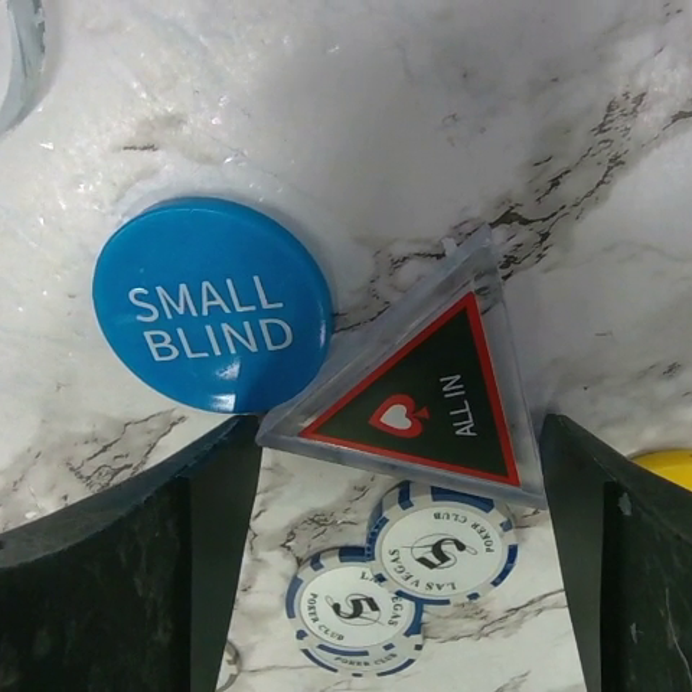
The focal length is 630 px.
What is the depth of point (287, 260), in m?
0.124
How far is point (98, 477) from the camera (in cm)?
16.5
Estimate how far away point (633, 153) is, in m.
0.116
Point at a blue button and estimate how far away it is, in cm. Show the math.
Position in the image: (211, 287)
Opposite edges: (104, 249), (323, 359)
Apparent size = √((323 - 104)² + (359 - 249)²) = 245 px
Actual size ≈ 4.9 cm
Distance from the camera = focal length × actual size / apparent size = 630 × 4.9 / 245 = 12.6 cm
